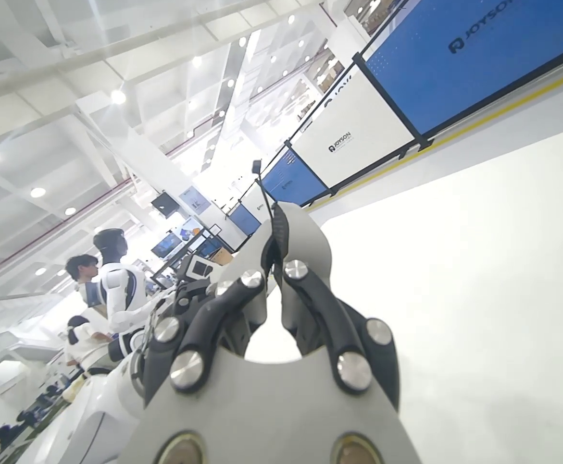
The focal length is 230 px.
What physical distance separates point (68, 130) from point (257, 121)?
16.262ft

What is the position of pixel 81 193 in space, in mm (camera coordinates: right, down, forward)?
(-5791, -1146, 6120)

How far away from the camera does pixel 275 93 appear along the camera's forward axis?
7.164 m

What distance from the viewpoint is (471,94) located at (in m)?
1.736

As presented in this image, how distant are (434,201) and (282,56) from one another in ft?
29.219

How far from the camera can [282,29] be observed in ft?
20.971

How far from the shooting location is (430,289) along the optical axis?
283 mm

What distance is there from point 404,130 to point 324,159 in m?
1.010

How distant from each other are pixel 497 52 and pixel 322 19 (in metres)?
7.583

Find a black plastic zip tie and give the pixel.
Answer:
[264, 191]

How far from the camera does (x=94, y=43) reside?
12.987 ft

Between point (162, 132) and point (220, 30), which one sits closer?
point (220, 30)

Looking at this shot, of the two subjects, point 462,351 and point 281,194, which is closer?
point 462,351

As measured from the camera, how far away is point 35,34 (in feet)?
11.228

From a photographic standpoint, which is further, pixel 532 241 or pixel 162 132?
pixel 162 132

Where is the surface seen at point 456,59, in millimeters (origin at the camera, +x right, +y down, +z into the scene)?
(1363, -1346, 1617)

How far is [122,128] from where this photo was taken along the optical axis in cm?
443.9

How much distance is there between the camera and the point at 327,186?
330.4 centimetres
